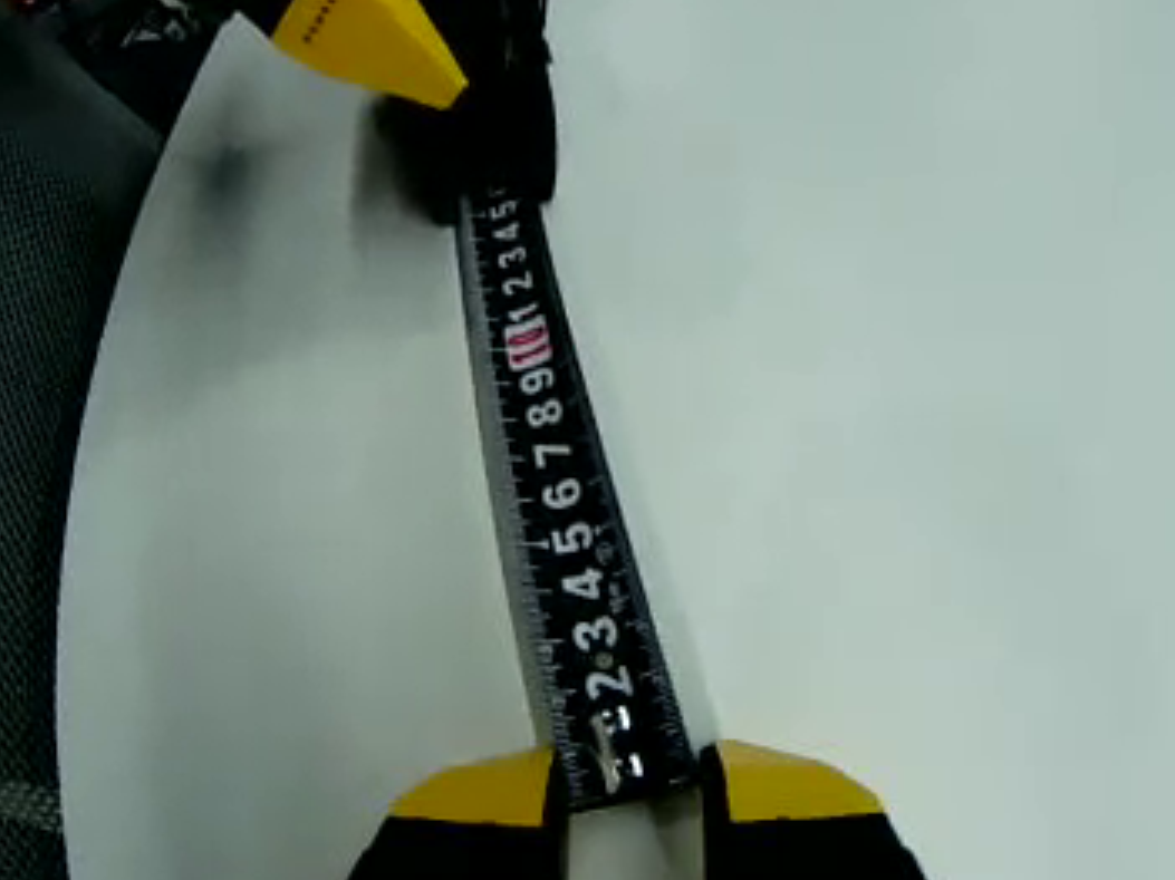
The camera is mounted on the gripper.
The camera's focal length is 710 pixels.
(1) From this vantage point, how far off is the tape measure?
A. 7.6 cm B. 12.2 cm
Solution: B
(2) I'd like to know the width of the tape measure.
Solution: 2.4 cm
